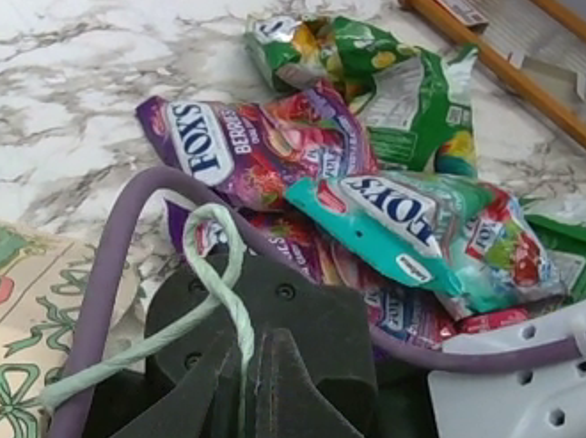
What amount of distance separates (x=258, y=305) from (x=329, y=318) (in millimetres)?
22

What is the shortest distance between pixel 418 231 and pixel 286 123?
6.55 inches

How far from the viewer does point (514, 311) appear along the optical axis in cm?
42.9

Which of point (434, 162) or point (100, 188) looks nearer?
point (100, 188)

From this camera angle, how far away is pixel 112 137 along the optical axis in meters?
0.51

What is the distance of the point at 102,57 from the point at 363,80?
211 mm

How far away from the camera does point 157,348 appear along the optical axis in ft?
0.63

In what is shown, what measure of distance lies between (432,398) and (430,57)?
1.055 ft

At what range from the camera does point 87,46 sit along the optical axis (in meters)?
0.57

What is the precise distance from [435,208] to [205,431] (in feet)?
1.09

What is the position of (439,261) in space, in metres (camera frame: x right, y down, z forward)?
(0.079, 0.023, 0.378)

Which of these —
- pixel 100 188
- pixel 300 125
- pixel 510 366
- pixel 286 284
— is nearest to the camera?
pixel 286 284

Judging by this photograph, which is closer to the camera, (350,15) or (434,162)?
(434,162)

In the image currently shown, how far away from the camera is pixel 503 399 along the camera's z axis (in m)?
0.24

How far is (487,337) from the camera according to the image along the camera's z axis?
258 millimetres

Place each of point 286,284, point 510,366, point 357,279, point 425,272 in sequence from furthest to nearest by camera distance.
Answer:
point 357,279
point 425,272
point 510,366
point 286,284

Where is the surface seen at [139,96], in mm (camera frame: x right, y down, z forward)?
(-119, -95, 545)

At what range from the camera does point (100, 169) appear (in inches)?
18.95

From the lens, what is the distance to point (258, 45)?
552mm

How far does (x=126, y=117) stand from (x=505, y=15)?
1.520 ft

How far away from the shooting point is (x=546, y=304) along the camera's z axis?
0.44 meters

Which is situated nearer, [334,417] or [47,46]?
[334,417]

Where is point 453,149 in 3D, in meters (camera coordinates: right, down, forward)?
(0.119, -0.051, 0.520)
